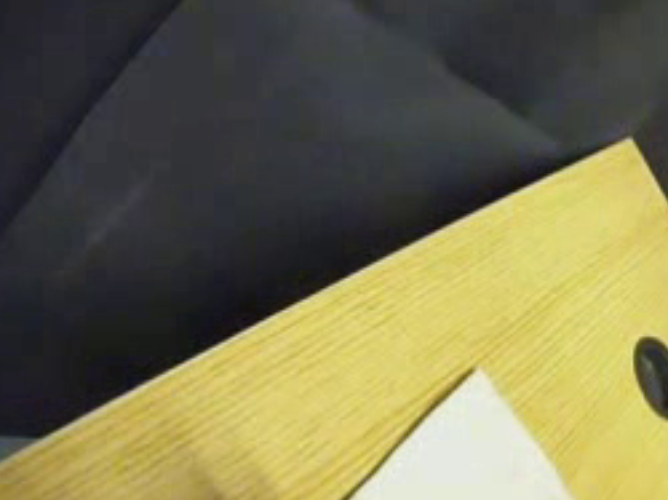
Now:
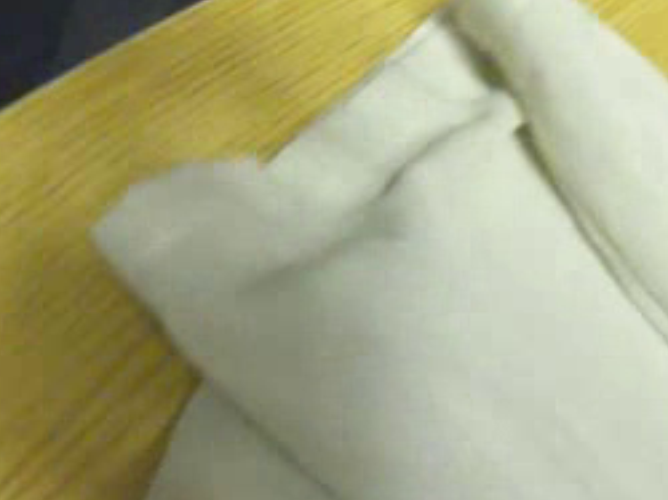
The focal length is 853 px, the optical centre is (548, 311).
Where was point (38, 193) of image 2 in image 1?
out of view
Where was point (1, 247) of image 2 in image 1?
out of view
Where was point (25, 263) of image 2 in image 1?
out of view
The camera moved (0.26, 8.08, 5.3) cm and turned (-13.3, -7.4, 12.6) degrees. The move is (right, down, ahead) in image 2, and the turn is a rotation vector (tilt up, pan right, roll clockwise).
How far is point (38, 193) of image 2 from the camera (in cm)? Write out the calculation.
In image 1: out of view, so can't triangulate
Depth by eye ≈ 16.1 cm
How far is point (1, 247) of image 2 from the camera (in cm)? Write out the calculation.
In image 1: out of view, so can't triangulate
Depth by eye ≈ 15.2 cm
